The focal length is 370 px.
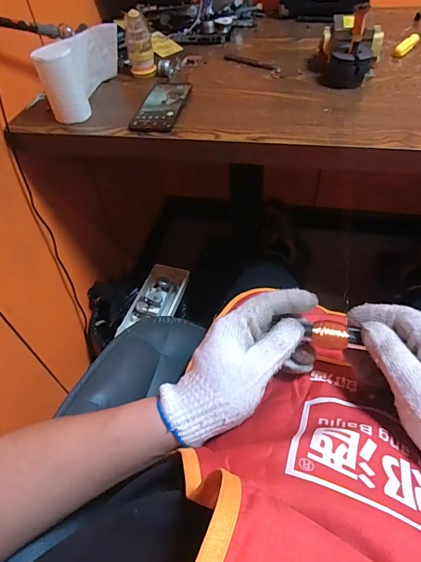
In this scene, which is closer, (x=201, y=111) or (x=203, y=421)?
(x=203, y=421)

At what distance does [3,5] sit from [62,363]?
28.61 inches

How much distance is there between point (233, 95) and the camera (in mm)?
649

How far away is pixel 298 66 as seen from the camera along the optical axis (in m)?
0.70

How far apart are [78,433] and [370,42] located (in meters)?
0.72

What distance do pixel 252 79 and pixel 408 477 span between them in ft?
2.20

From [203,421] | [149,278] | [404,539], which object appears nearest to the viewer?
[404,539]

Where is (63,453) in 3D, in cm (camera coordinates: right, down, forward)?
(-12.4, 14.5, 31.1)

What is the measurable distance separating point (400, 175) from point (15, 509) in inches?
46.35

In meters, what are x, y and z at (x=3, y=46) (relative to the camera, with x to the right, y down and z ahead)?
(-0.325, -0.369, 0.582)

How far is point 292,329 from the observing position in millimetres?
326

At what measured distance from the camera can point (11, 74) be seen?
2.010 ft

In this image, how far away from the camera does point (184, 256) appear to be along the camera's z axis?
1408mm

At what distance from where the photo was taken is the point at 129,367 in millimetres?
531

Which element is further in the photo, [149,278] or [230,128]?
[149,278]

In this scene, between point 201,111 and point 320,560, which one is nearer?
point 320,560

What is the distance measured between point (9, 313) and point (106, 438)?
532 millimetres

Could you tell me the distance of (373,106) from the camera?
60.1cm

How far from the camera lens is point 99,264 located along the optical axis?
1018mm

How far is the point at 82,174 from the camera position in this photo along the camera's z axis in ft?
2.82

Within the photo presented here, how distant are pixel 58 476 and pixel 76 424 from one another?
0.04 metres

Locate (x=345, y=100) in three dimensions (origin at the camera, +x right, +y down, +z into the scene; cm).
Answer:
(22.6, -30.1, 61.8)

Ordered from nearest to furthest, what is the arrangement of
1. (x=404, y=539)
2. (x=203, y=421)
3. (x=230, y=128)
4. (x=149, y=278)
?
(x=404, y=539)
(x=203, y=421)
(x=230, y=128)
(x=149, y=278)
